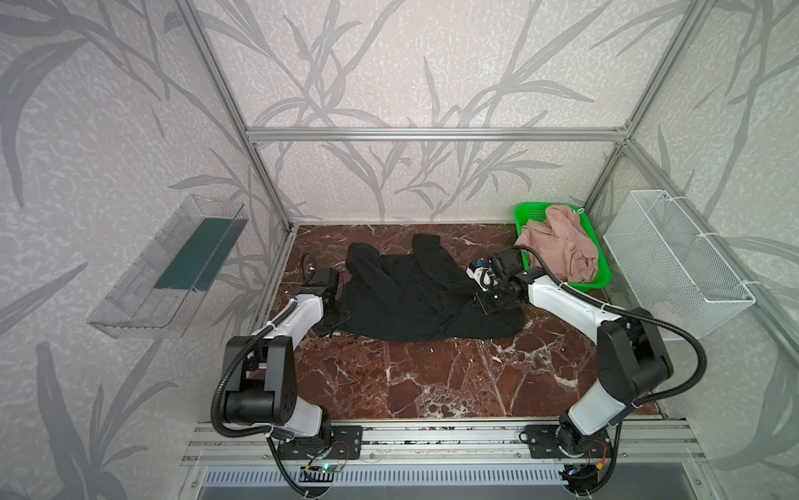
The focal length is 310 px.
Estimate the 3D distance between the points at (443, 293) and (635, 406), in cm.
57.9
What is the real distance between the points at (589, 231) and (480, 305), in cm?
56.8
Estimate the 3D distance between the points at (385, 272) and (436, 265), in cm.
17.8
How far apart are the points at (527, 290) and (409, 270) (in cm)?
49.5
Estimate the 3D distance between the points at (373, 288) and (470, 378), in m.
0.41
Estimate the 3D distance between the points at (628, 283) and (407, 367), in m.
0.65
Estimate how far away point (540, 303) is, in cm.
63.3
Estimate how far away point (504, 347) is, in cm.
91.6
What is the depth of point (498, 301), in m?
0.79
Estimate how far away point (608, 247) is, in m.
0.91
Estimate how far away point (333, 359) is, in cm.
89.0
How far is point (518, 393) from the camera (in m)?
0.83
